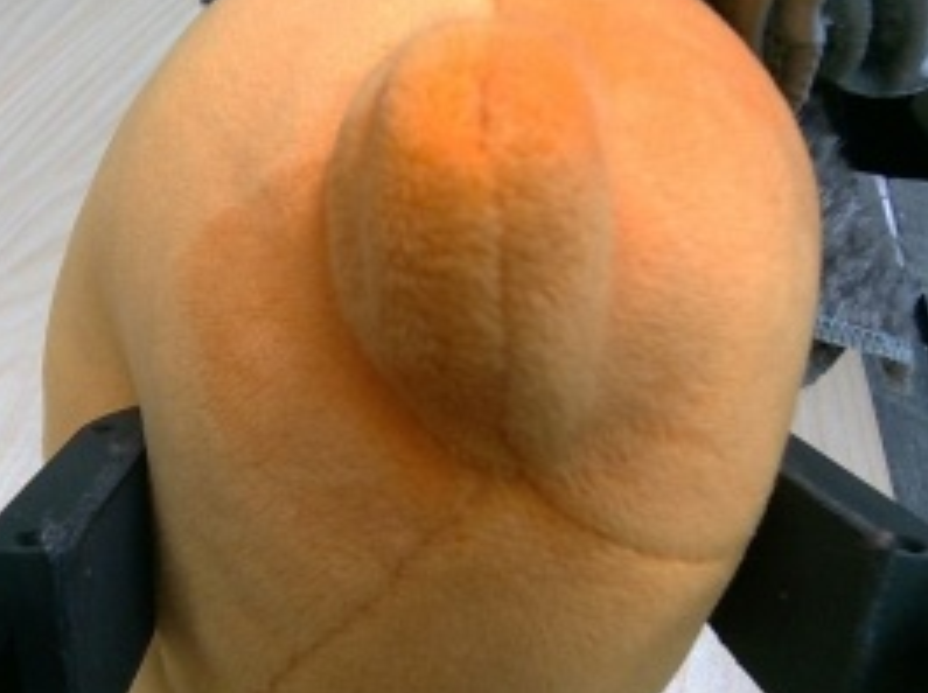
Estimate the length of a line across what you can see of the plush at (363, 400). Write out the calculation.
Actual size ≈ 8.5 cm
Endpoints: (47, 400), (793, 400)
Size in the image = 793 - 47 = 746 px
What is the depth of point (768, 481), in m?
0.07
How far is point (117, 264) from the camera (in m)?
0.08
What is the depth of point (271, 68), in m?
0.07
